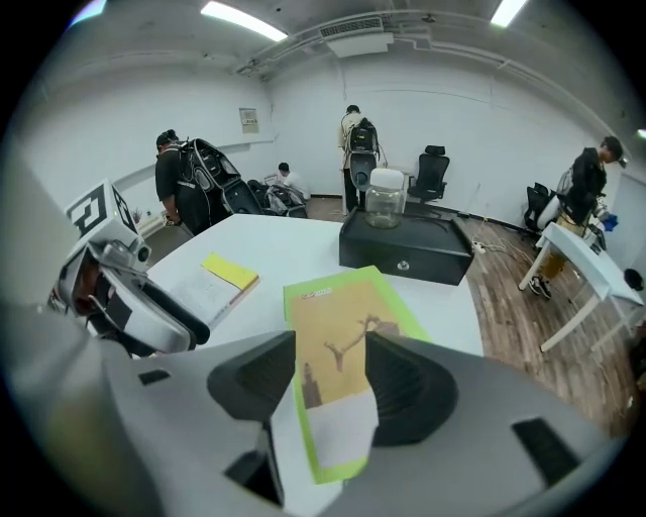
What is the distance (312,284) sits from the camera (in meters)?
0.24

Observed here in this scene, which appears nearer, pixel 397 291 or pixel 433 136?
pixel 397 291

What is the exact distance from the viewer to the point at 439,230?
0.893 feet

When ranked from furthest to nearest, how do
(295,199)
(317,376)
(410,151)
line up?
(410,151), (295,199), (317,376)

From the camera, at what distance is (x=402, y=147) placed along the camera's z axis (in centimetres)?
220.1

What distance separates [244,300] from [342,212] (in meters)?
2.49

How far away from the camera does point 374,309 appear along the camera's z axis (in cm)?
19.1

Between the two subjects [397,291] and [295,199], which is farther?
[295,199]

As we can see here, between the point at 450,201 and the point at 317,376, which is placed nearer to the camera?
the point at 317,376

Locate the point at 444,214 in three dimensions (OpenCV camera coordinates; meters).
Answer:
(2.119, -0.791, 2.329)

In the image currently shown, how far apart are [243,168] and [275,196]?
1938 mm

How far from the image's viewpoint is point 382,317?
0.18 meters

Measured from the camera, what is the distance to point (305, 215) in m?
1.72

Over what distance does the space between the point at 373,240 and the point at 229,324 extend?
0.931ft

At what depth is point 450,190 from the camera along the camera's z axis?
86.87 inches

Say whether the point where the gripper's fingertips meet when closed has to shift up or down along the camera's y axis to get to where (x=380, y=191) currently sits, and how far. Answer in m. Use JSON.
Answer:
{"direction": "up", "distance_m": 0.176}

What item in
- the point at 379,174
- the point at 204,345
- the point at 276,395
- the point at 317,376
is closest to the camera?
the point at 276,395

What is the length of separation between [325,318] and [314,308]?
0.02 meters

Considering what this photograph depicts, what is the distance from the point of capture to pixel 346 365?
13.9 centimetres

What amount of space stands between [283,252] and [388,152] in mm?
3001

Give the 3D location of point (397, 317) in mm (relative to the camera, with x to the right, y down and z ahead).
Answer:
(87, 76, 177)

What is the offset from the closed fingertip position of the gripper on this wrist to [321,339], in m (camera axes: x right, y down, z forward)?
(-0.001, 0.042, 0.057)

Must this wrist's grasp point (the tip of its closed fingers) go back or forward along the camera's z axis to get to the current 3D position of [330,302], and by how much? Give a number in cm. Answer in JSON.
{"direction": "forward", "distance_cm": 10.0}

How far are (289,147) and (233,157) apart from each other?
4.200 ft

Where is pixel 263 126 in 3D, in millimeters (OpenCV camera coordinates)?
(-1435, -2913, 2602)

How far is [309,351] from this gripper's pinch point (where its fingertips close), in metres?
0.07

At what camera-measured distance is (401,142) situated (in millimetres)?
2156
